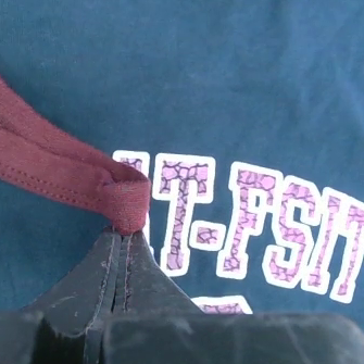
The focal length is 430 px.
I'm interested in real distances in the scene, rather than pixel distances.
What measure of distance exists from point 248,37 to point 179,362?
0.18 metres

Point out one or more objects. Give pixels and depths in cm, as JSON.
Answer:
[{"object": "navy jersey", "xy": [247, 66], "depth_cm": 19.5}]

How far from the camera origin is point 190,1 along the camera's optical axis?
0.18 metres

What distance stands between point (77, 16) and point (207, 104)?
6.7 cm

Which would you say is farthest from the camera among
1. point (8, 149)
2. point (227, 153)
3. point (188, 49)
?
point (227, 153)

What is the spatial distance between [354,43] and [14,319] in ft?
0.71

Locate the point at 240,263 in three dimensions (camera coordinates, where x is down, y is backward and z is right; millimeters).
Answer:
(41, -218, 29)

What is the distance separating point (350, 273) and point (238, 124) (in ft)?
0.38

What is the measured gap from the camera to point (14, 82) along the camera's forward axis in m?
0.16

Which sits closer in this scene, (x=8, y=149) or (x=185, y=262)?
(x=8, y=149)

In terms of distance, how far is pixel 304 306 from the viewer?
24.1 centimetres

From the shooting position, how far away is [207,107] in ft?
0.63

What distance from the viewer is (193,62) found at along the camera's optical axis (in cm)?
18.4

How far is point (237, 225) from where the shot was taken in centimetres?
21.2

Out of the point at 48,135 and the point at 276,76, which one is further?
the point at 276,76

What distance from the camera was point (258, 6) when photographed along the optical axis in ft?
0.62

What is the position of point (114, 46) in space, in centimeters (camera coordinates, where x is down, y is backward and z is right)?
(-5.5, -17.0, -2.7)

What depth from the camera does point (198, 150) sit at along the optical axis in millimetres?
197
